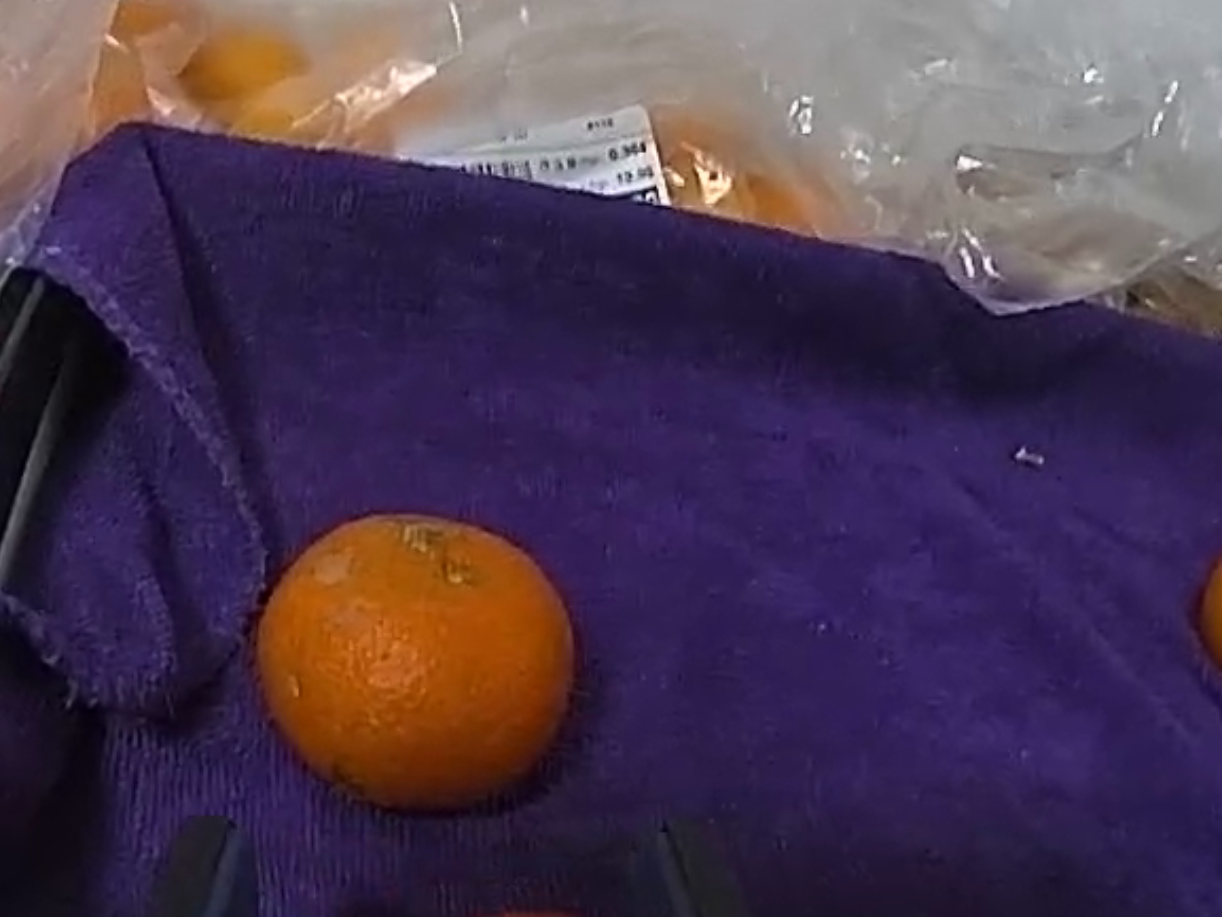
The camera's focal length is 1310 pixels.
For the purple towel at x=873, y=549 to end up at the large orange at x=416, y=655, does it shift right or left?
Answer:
left
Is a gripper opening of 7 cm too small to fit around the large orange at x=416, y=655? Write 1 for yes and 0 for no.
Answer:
0
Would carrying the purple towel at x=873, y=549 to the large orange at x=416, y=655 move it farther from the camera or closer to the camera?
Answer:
closer
